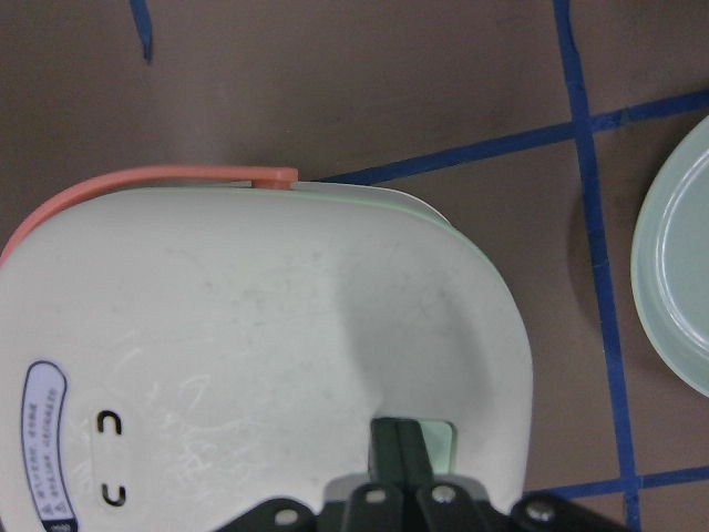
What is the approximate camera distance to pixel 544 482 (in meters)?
0.351

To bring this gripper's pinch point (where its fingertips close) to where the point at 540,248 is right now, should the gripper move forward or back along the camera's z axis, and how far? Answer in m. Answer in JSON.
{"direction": "forward", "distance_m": 0.158}

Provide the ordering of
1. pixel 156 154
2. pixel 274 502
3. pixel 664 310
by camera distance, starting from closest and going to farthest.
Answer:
pixel 274 502
pixel 664 310
pixel 156 154

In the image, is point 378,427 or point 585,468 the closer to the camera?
point 378,427

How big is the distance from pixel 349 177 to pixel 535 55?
12.9 cm

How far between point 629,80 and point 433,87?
0.367 ft

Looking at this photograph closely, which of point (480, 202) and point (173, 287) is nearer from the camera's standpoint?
point (173, 287)

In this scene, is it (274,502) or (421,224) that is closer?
(274,502)

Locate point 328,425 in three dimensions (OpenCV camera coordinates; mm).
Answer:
(-10, 48, 152)

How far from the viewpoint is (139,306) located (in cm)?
15.2

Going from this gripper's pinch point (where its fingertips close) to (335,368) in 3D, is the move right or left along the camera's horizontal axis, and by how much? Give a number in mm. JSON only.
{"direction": "left", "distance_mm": 18}

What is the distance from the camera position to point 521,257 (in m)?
0.320

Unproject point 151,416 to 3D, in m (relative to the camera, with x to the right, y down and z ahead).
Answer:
(-0.064, 0.047, 0.157)

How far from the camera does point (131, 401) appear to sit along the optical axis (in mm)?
156

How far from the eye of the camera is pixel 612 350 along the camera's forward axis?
0.327 m

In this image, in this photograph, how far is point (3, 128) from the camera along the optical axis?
333mm

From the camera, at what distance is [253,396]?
15.2cm

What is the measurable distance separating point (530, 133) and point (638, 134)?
0.062 m

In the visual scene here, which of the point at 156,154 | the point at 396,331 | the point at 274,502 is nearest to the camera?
the point at 274,502

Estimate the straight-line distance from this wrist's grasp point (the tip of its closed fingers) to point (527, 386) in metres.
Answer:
0.047

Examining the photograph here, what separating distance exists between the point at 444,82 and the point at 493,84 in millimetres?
28

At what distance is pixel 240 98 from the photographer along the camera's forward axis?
0.316m

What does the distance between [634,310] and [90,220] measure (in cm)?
30.5

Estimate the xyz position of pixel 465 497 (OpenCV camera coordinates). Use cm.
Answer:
(2.3, 5.2, 11.3)

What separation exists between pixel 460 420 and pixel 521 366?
0.025 meters

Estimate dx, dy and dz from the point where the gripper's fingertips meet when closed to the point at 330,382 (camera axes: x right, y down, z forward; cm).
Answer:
(-2.0, -2.5, -0.9)

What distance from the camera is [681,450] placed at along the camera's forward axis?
0.337 metres
